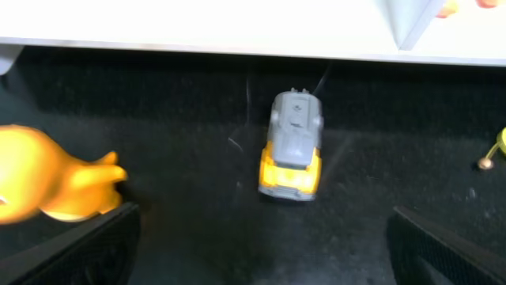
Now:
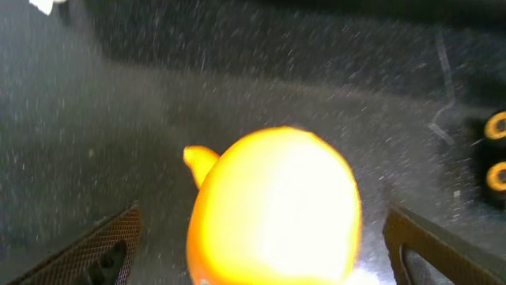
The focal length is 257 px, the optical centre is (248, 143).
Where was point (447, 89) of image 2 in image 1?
[247, 114]
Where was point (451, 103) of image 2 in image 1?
[246, 123]
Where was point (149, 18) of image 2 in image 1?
[52, 84]
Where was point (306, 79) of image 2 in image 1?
[147, 115]
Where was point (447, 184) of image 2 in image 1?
[232, 178]
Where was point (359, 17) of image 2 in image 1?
[194, 72]
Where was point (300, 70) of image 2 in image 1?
[145, 109]
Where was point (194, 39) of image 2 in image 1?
[78, 95]
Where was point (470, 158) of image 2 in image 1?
[253, 160]
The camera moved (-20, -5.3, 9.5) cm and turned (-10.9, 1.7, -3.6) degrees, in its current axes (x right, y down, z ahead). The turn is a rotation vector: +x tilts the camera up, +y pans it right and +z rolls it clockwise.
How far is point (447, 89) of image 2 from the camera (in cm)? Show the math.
In image 1: (247, 114)
Lens distortion: small
Corrected for the turn = (247, 114) rotated by (10.9, -1.7, 3.6) degrees = (243, 63)
Shift in x = 243 - 447 = -204 px
Pixels from centre = 243 - 248 = -5 px
Depth = (focal length · move right - pixels from centre · move ahead) / shift = (257 · (-20) - (-5) · 9.5) / (-204) = (-5140 - (-47.5)) / (-204) = -5092.5 / (-204) = 25.0 cm
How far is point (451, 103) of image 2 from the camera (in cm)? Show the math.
In image 1: (246, 123)
Lens distortion: small
Corrected for the turn = (246, 123) rotated by (10.9, -1.7, 3.6) degrees = (241, 72)
Shift in x = 241 - 451 = -210 px
Pixels from centre = 241 - 248 = -7 px
Depth = (focal length · move right - pixels from centre · move ahead) / shift = (257 · (-20) - (-7) · 9.5) / (-210) = (-5140 - (-66.5)) / (-210) = -5073.5 / (-210) = 24.2 cm
